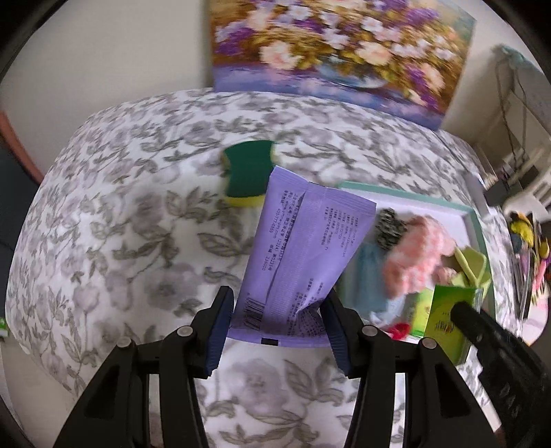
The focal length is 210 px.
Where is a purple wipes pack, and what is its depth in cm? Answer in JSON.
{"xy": [303, 248], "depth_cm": 9.9}
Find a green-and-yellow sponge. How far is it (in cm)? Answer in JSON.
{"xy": [248, 172], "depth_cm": 26.3}
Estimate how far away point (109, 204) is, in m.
0.267
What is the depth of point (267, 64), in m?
0.348
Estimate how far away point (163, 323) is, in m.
0.209
